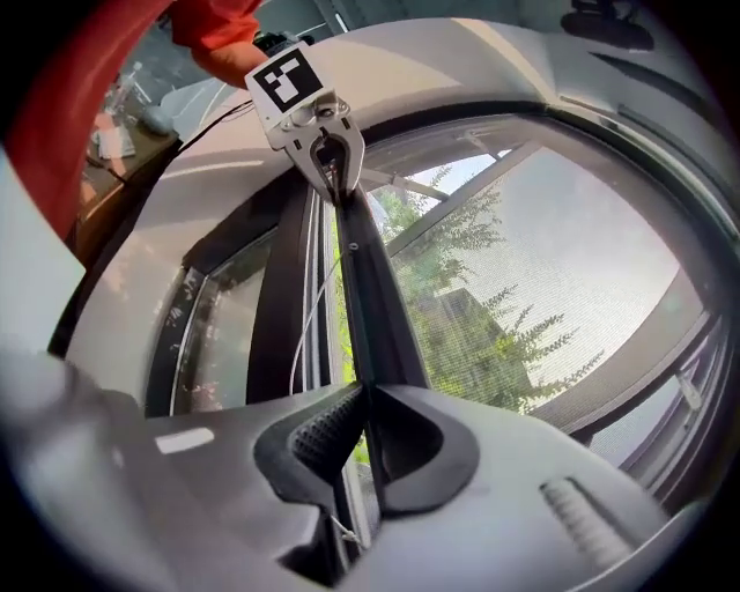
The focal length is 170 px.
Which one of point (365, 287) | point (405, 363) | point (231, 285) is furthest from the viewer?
point (231, 285)

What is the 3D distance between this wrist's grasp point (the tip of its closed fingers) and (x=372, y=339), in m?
0.03

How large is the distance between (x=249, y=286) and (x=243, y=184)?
0.40m

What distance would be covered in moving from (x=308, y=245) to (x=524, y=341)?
0.46m

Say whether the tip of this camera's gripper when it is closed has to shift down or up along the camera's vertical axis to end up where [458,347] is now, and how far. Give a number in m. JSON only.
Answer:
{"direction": "down", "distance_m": 0.077}

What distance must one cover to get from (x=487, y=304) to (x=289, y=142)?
49.0cm

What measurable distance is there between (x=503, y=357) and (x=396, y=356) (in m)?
0.37

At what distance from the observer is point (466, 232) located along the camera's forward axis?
467 millimetres

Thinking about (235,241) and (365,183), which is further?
(235,241)

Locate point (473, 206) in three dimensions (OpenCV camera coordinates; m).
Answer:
(0.327, -0.281, 0.467)

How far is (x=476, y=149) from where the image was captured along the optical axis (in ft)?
1.24

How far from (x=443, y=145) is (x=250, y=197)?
558 mm

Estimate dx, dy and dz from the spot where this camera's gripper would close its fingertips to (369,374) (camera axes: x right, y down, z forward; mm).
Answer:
(8, 0, 7)

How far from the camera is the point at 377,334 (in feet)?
0.40

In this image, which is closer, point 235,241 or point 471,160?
point 471,160

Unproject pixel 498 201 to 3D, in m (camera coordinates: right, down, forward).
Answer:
(0.382, -0.278, 0.410)

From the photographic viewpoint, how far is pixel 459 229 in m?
0.48

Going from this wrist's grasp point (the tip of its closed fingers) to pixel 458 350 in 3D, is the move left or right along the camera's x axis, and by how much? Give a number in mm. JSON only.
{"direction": "right", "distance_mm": 233}

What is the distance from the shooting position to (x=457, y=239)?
0.48 meters

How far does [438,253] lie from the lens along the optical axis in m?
0.52

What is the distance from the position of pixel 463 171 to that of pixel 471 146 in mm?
86

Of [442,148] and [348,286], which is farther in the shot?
[442,148]

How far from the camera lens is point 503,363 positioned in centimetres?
32.6

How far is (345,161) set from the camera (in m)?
0.19

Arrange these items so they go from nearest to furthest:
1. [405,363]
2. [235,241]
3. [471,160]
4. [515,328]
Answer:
[405,363]
[515,328]
[471,160]
[235,241]

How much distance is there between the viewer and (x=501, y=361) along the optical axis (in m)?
0.33

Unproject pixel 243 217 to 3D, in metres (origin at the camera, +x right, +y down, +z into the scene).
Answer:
(-0.395, -0.248, 0.460)
